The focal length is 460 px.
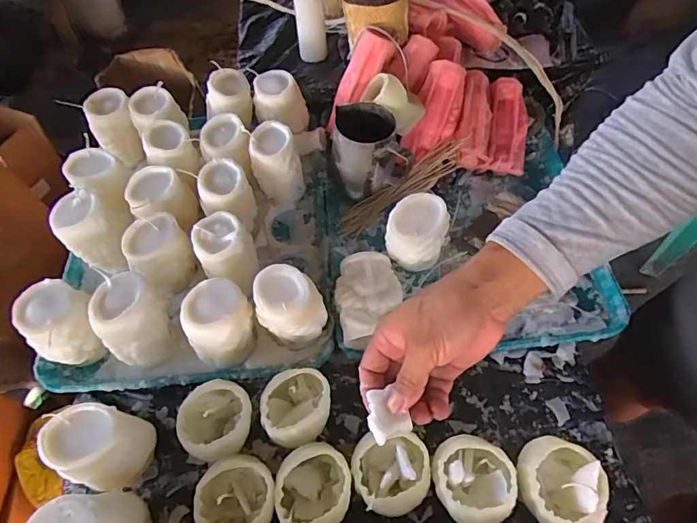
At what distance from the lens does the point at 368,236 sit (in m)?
0.628

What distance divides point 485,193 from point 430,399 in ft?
1.197

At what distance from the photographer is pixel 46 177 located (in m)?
1.391

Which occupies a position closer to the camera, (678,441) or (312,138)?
(312,138)

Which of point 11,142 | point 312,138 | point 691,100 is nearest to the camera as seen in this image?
point 691,100

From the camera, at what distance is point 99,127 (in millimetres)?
637

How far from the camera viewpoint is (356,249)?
24.25 inches

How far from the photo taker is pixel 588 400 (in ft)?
1.638

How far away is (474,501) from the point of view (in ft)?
1.372

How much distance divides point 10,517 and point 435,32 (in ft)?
3.591

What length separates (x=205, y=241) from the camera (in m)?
0.516

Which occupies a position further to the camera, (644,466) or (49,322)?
(644,466)

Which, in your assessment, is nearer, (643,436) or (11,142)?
(643,436)

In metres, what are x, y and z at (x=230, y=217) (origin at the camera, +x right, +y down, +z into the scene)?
(-0.136, -0.051, 0.526)

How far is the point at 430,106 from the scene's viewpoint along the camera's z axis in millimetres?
653

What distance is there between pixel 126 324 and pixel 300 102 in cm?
38.0

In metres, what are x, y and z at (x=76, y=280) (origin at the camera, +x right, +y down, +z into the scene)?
(-0.360, 0.026, 0.607)

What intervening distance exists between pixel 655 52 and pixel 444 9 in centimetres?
167.7

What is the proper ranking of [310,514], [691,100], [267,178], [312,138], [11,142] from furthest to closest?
[11,142]
[312,138]
[267,178]
[310,514]
[691,100]

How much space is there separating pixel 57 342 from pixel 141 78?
88.1 centimetres

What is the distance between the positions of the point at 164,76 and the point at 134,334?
892 millimetres

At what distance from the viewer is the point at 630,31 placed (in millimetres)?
1845

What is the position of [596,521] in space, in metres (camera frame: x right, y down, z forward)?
(0.210, 0.220, 0.387)
